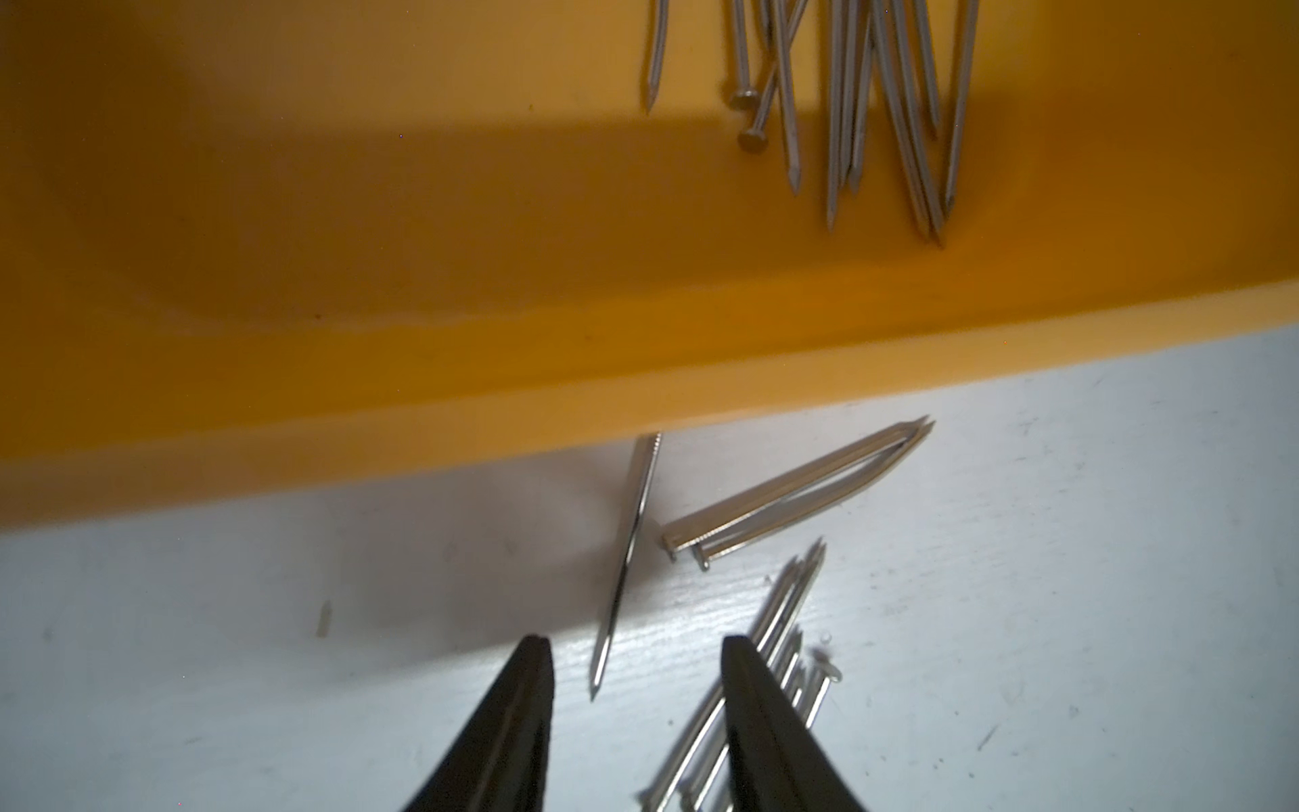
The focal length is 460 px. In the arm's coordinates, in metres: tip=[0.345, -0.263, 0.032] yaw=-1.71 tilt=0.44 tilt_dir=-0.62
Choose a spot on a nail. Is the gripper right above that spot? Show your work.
Nail: pixel (963, 82)
Spot straight below the gripper: (626, 604)
Gap right in the picture: about 0.085 m
Gap up in the picture: about 0.121 m
Picture right, in the arm's axes = (cos(yaw), sin(yaw)) = (cos(-1.71), sin(-1.71)) = (-0.139, -0.990)
Picture up, in the arm's axes = (-sin(yaw), cos(yaw)) = (0.990, -0.139)
Move = gap right * picture right + gap up * picture up = 0.085 * (-0.139, -0.990) + 0.121 * (0.990, -0.139) = (0.108, -0.101) m
Goal = tip + move = (0.345, -0.263) + (0.108, -0.101) = (0.453, -0.364) m
Distance to move = sqrt(0.108^2 + (-0.101)^2) = 0.148 m
Lined up (within 0.02 m)? 0.148 >= 0.02, so no
